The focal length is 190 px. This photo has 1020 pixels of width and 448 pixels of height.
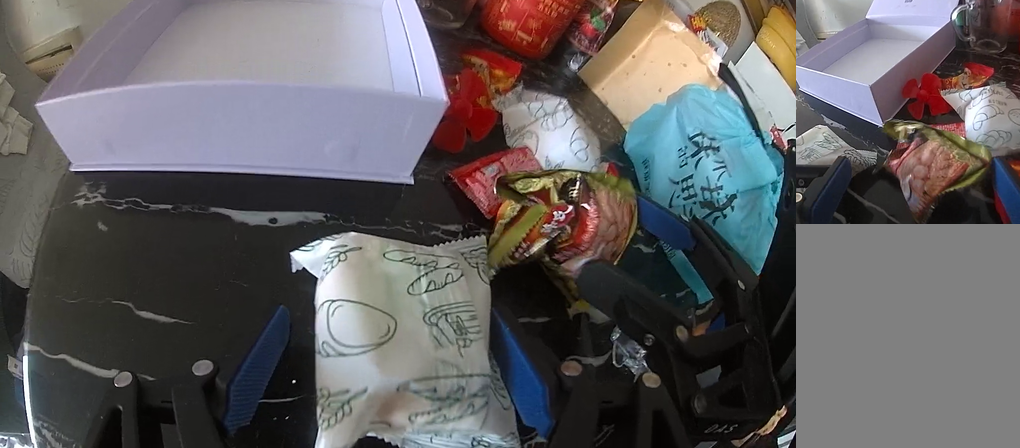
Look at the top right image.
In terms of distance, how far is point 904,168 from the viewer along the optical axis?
0.13 metres

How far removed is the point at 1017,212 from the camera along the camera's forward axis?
0.07m

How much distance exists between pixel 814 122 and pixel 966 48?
294mm

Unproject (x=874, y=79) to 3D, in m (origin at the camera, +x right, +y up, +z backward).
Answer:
(-0.053, 0.051, -0.296)

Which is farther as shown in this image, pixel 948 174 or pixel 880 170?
pixel 880 170

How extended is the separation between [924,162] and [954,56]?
24.4 cm

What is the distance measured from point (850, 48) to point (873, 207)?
351mm

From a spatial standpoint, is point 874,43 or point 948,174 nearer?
point 948,174

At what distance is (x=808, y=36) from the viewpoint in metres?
0.87

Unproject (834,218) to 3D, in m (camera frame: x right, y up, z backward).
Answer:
(-0.070, -0.099, -0.147)

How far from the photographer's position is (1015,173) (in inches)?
3.35

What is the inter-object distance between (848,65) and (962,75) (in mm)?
228

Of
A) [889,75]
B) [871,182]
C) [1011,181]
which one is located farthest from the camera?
[889,75]

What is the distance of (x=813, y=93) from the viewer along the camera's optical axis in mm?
289

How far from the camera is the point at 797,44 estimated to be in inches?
31.36

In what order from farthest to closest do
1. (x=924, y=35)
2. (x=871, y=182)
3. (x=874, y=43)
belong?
(x=874, y=43) > (x=924, y=35) > (x=871, y=182)

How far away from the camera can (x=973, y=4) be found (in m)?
0.26

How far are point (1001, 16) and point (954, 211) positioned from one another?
11.77 inches

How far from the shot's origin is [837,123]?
0.24 metres

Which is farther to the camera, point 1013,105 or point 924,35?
point 924,35

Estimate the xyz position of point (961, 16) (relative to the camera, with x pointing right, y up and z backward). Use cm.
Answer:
(8.5, 15.4, -27.0)

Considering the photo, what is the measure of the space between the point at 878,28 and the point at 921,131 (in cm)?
35.2

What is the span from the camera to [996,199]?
13.2 cm
